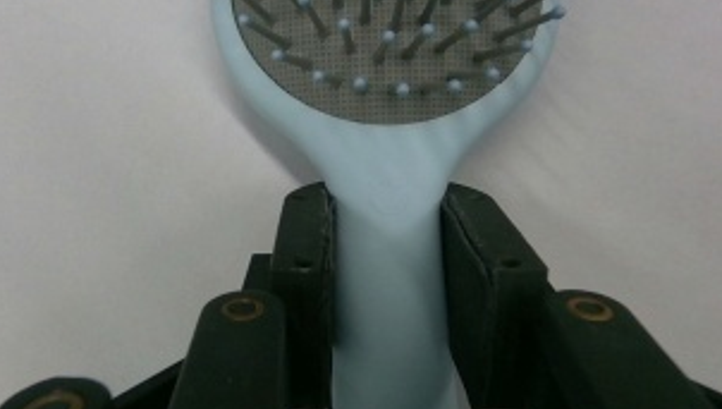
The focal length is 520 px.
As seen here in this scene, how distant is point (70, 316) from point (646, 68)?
0.460 ft

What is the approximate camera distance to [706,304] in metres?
0.113

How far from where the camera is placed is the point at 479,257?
7.6 centimetres

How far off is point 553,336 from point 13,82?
0.413 feet

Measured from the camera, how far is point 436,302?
89 millimetres

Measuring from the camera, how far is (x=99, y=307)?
110 mm

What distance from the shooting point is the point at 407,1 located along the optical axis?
0.089 m

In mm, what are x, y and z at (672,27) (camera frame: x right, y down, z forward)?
(72, -41, 122)

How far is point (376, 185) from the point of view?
90mm

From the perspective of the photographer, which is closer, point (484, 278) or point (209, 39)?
point (484, 278)

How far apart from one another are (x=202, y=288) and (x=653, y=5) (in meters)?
0.122

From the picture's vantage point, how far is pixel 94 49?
0.119m

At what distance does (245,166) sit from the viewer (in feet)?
0.379

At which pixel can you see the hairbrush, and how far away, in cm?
[395, 63], 9.1 cm

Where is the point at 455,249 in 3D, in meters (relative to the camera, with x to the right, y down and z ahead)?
(0.015, 0.007, 0.085)

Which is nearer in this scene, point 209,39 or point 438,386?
point 438,386

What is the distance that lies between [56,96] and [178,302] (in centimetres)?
5.6
